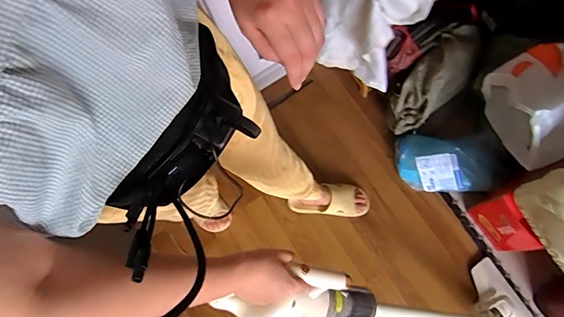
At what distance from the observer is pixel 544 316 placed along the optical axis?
1.155 metres

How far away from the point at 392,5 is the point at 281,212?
2.443 feet

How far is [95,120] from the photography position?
33.5cm

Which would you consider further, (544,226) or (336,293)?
(544,226)

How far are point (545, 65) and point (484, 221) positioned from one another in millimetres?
489

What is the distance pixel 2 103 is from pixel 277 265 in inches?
15.45

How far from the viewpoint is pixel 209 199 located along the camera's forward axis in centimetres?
119.1

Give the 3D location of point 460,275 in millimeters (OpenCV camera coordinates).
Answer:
(547, 355, 1225)

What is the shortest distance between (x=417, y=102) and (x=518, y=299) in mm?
657

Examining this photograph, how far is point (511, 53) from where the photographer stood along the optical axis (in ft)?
3.300

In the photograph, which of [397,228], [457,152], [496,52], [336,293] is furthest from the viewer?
[397,228]

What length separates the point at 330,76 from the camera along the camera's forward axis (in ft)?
4.714

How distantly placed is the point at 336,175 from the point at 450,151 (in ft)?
1.218

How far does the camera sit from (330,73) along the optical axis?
1.441 m

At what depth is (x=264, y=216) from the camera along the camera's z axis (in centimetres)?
133.5

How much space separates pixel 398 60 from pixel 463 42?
18.2 cm

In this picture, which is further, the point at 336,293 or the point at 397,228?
the point at 397,228

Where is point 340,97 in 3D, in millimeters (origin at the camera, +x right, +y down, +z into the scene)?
(214, -220, 1421)

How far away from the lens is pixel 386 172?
1.335m

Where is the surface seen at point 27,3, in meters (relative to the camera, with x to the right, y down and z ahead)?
(-0.152, -0.093, 0.250)

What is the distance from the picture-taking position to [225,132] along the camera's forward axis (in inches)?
17.82

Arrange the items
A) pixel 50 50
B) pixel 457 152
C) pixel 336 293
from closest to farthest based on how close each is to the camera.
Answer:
1. pixel 50 50
2. pixel 336 293
3. pixel 457 152
